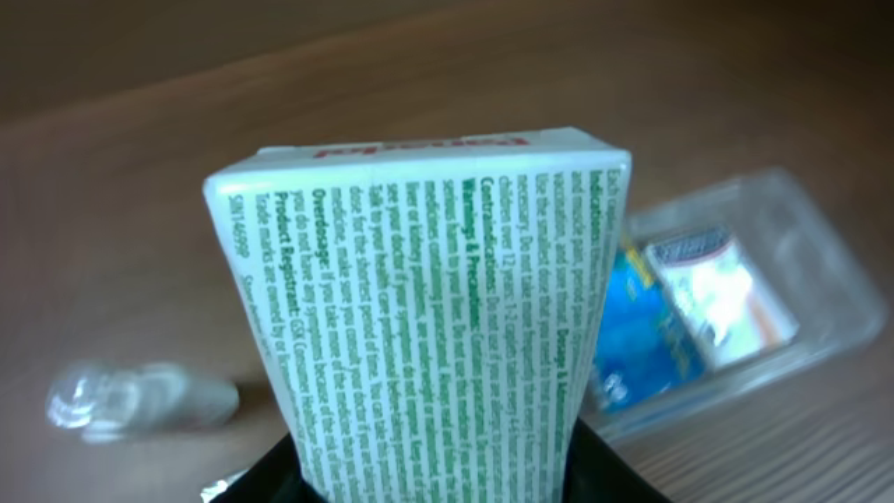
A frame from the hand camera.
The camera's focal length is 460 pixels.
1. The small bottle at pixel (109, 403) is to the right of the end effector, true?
No.
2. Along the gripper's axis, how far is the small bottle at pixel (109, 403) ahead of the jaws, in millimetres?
About 106 millimetres.
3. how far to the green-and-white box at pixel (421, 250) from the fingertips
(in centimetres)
5 centimetres away.
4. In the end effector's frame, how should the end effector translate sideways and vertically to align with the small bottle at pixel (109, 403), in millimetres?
It's 178 millimetres to the left and 103 millimetres down in the gripper's frame.
